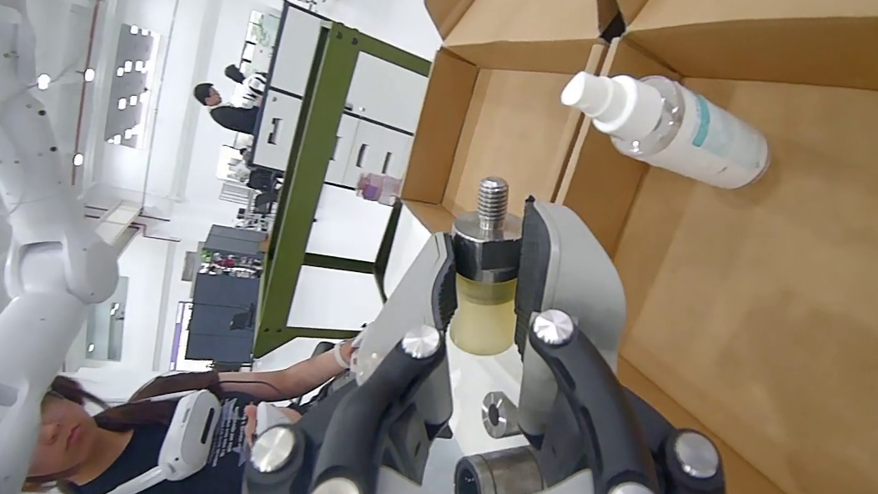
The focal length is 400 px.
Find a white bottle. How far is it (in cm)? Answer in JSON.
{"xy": [664, 124], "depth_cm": 17.8}
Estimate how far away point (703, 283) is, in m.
0.250
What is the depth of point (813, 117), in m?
0.207
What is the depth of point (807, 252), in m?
0.203
